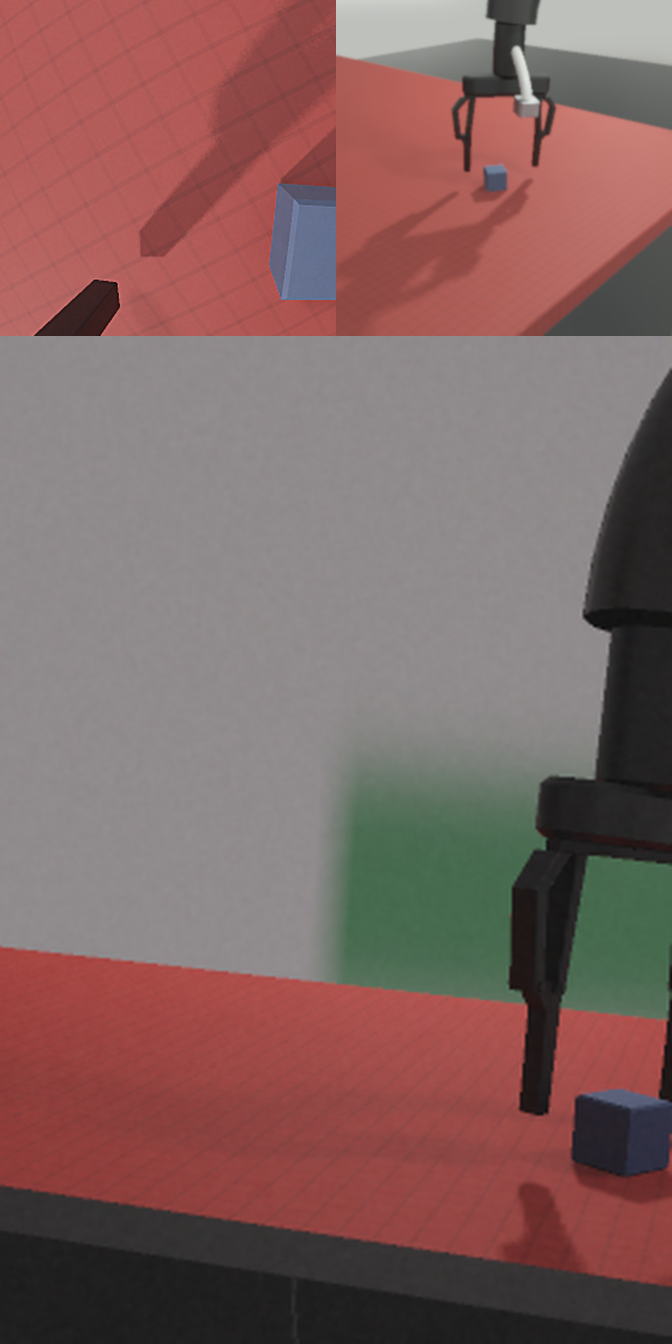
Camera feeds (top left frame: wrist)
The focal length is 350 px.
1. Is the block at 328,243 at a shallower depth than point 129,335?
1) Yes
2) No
1) Yes
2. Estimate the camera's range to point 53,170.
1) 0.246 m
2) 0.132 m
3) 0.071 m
2) 0.132 m
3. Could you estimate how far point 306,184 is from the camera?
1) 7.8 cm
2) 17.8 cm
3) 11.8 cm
3) 11.8 cm
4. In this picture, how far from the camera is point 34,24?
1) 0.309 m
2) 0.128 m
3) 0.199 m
2) 0.128 m
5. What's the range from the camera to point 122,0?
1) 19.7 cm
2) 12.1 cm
2) 12.1 cm
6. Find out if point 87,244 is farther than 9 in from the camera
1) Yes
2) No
2) No
